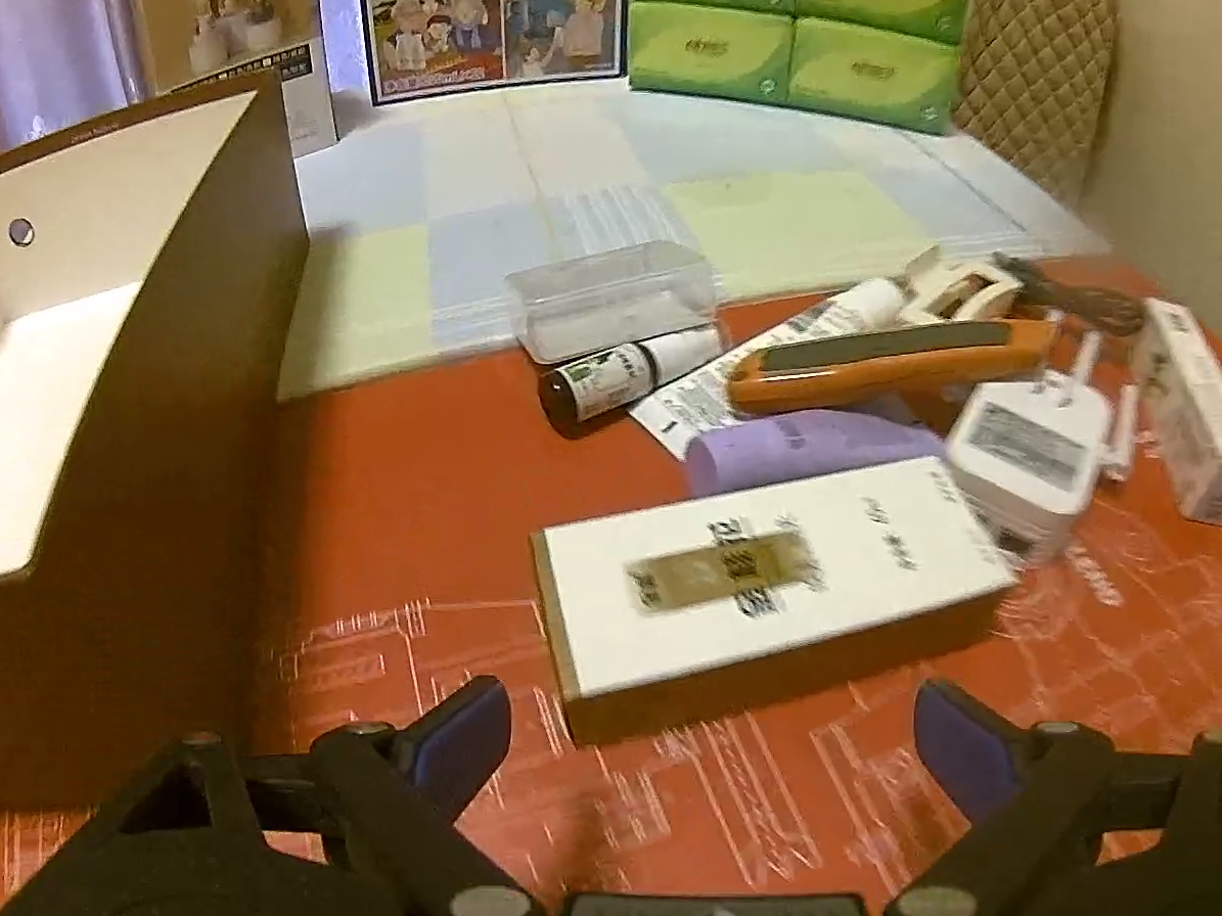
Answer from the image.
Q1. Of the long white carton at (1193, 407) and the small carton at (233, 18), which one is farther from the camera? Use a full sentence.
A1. Of the small carton at (233, 18) and the long white carton at (1193, 407), the one with the larger depth is the small carton.

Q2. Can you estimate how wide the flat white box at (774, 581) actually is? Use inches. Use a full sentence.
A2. Measured across, the flat white box at (774, 581) comes to 2.6 in.

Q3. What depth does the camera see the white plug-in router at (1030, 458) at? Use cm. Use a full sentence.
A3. From the viewpoint of this photo, the white plug-in router at (1030, 458) is 27.1 cm away.

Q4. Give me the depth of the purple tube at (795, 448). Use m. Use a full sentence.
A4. The z-distance from the camera to the purple tube at (795, 448) is 0.278 m.

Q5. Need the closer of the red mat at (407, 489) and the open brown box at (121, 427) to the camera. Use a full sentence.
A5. Comparing the red mat at (407, 489) with the open brown box at (121, 427), the nearer to the camera is the open brown box.

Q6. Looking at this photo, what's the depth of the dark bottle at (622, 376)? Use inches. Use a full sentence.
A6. Seen from the camera, the dark bottle at (622, 376) lies at a depth of 12.1 in.

